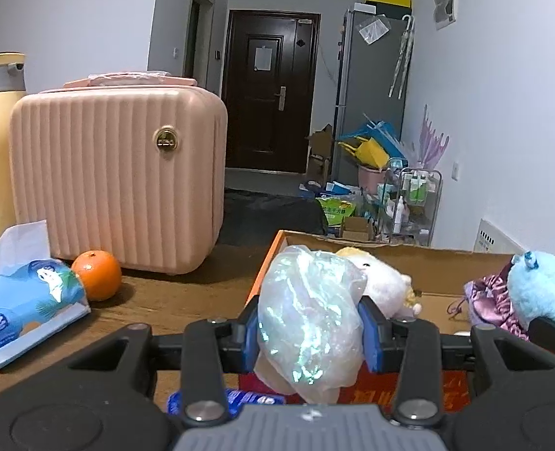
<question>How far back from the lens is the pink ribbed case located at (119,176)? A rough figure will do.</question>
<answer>Approximately 0.41 m</answer>
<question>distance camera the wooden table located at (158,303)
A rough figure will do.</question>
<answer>Approximately 0.41 m</answer>
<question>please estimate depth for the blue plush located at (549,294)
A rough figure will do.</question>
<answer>Approximately 0.15 m</answer>
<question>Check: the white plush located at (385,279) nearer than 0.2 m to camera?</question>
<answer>No</answer>
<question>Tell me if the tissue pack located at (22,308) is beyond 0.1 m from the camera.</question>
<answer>Yes</answer>
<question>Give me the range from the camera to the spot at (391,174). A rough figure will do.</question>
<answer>Approximately 2.11 m</answer>
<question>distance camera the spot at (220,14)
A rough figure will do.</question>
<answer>Approximately 4.01 m</answer>
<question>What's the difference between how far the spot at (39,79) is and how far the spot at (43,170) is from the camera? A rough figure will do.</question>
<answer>Approximately 2.01 m</answer>
